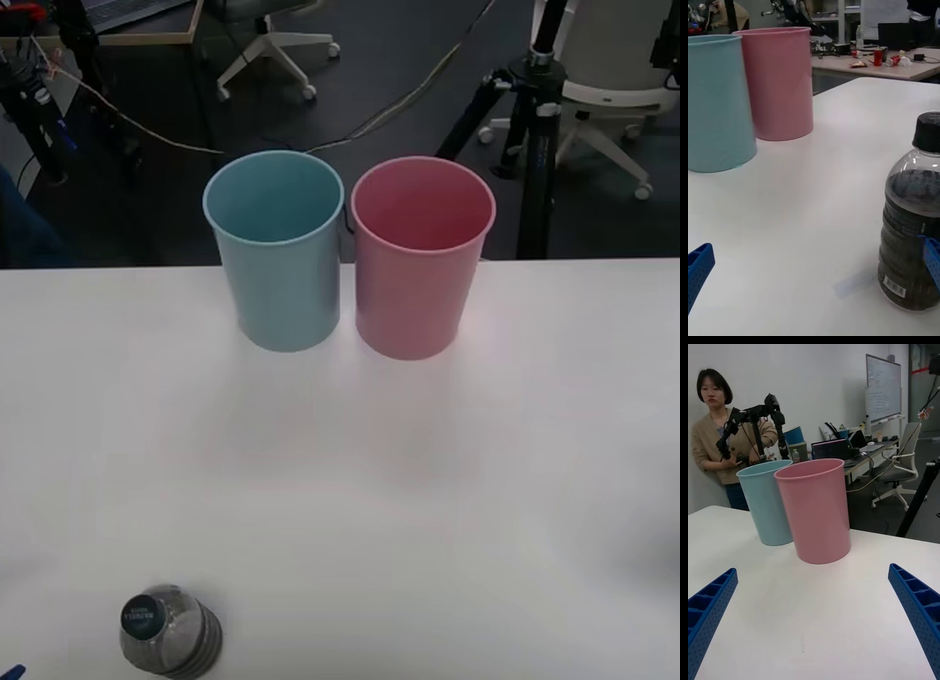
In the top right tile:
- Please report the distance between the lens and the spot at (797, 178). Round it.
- About 49 centimetres
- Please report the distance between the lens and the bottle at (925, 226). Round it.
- About 21 centimetres
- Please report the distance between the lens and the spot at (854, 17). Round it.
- About 713 centimetres
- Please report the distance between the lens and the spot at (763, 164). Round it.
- About 55 centimetres
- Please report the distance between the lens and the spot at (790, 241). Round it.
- About 36 centimetres
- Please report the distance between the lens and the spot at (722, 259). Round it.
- About 34 centimetres
